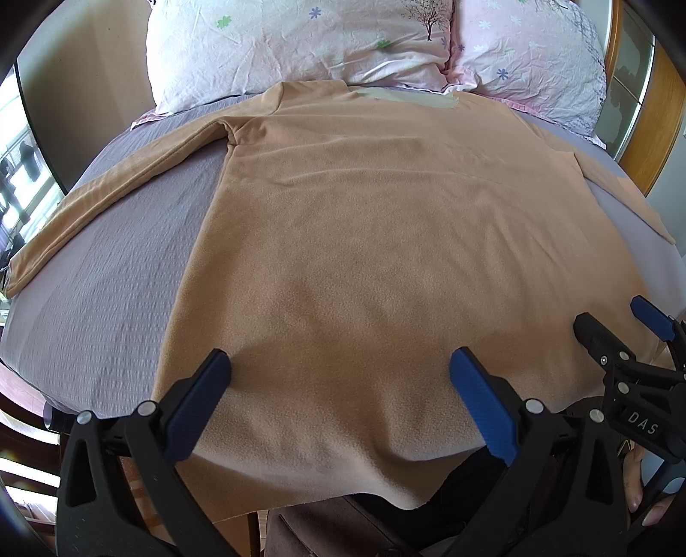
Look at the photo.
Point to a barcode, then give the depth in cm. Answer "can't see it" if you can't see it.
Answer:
can't see it
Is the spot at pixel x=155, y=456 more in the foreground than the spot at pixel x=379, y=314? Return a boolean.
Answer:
true
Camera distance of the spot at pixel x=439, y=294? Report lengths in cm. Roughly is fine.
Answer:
13
